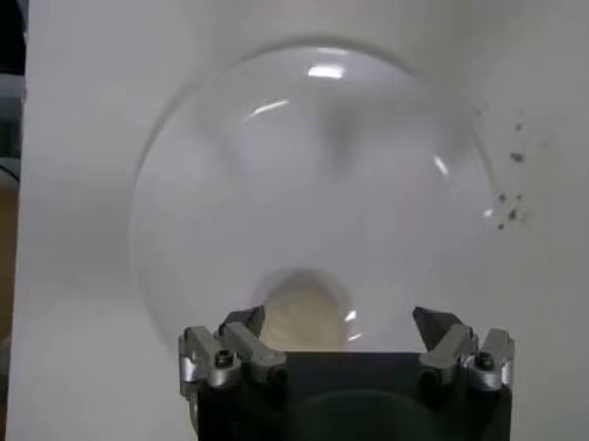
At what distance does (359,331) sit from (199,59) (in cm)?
28.4

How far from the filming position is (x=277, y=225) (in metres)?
0.35

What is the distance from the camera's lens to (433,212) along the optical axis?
0.36 meters

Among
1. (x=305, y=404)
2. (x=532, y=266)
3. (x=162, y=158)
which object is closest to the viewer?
(x=305, y=404)

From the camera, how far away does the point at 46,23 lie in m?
0.35

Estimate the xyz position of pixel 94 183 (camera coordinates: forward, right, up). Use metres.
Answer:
(0.350, -0.172, 0.032)

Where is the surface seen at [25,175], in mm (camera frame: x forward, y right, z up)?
(348, -228, 38)

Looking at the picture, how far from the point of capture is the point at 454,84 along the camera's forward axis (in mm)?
366

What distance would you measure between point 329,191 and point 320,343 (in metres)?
0.14

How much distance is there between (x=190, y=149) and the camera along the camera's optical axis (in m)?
0.34

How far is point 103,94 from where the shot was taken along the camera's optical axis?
1.150ft

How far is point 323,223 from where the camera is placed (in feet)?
1.17

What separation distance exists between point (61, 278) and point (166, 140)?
150mm

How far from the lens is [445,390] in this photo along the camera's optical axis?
13.9 centimetres

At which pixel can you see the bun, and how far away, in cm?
(302, 315), 35.5 cm

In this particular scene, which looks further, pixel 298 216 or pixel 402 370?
pixel 298 216

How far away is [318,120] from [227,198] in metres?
0.11
